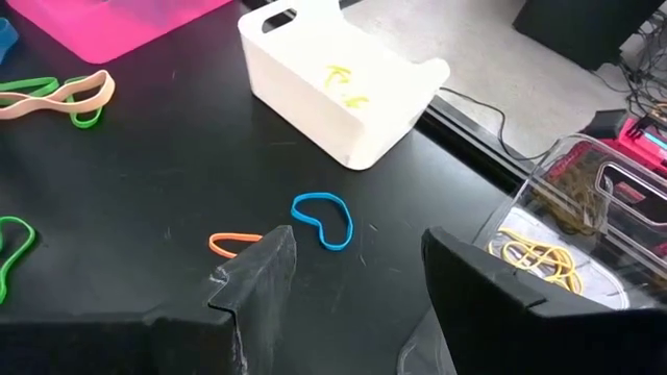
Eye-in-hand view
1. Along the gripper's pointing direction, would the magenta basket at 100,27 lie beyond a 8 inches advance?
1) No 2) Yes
2
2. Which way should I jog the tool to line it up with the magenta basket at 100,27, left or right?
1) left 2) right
1
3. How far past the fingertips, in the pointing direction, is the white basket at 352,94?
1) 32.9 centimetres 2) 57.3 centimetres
1
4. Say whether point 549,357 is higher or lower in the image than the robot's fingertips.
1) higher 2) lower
2
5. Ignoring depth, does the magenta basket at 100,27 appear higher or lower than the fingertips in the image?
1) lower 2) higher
2
